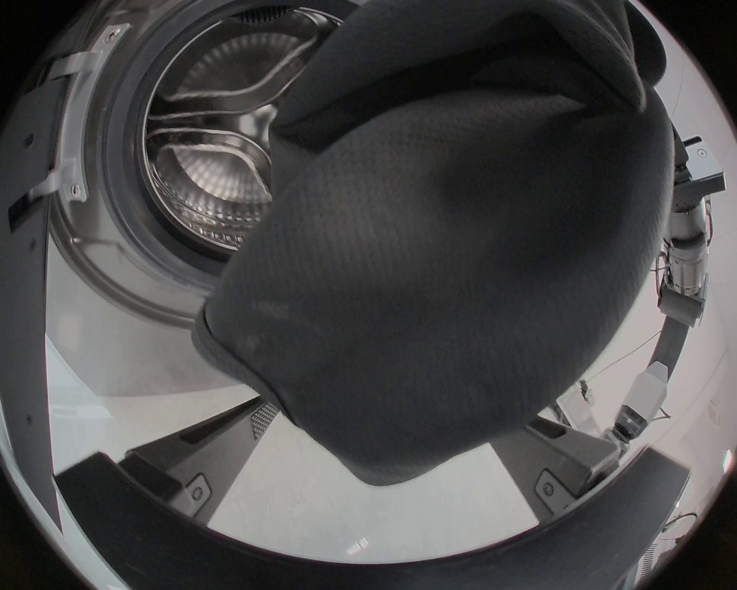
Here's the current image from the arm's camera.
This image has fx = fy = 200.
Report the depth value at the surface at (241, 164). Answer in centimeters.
Maybe 32 centimeters.
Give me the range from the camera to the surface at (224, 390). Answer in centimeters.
It's about 35 centimeters away.
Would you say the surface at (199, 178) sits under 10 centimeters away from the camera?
no
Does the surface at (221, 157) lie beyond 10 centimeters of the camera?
yes
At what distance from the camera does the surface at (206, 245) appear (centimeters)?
The depth is 20 centimeters.
